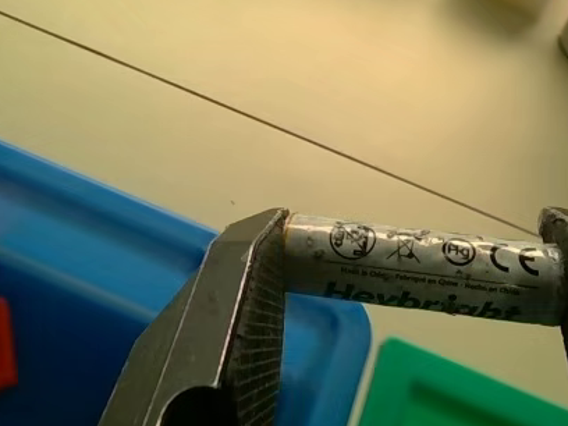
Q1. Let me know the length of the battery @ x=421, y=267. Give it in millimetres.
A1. 45 mm

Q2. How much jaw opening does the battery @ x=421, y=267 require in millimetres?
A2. 13 mm

